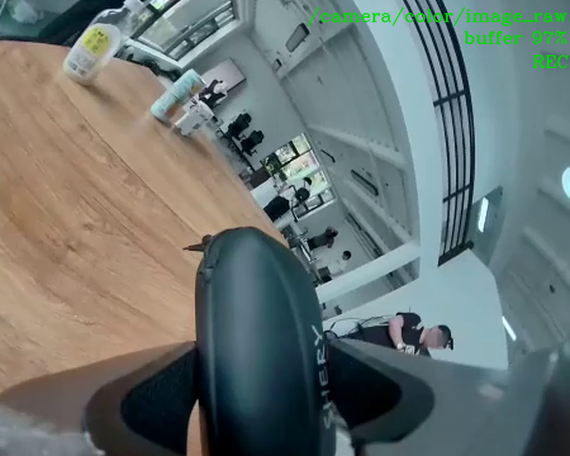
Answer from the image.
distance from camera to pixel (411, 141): 1.9 metres.
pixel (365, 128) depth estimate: 3.0 metres.
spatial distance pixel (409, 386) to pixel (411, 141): 2.5 metres.
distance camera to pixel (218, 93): 3.9 metres.
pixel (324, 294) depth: 3.2 metres.
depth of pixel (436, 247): 2.9 metres.
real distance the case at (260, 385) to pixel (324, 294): 3.4 metres.
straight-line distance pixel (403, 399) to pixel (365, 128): 3.7 metres.
